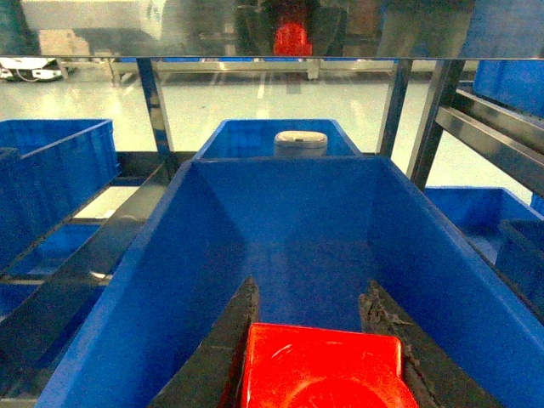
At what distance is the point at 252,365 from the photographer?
7.6 centimetres

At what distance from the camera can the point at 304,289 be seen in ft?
1.80

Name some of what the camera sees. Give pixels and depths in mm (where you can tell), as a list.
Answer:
- red block (319, 370): 64 mm
- horizontal bar (272, 58)

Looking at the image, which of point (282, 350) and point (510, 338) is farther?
point (510, 338)

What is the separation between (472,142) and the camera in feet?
2.39

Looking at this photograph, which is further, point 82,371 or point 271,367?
point 82,371

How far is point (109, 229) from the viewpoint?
662 mm

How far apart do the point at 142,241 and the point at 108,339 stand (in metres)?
0.12

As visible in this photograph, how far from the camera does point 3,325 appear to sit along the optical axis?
16.22 inches

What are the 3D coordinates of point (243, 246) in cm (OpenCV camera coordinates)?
(-6.7, 6.9, 64.7)

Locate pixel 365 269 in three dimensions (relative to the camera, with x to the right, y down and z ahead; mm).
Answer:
(152, 102, 592)

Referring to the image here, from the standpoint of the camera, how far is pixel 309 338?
2.78 inches

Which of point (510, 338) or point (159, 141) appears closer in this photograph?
point (510, 338)

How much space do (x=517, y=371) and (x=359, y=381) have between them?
0.911 ft

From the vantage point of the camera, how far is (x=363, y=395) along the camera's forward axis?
0.201ft

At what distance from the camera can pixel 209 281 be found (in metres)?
0.56

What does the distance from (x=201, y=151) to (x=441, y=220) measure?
475 mm

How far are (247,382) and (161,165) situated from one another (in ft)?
3.18
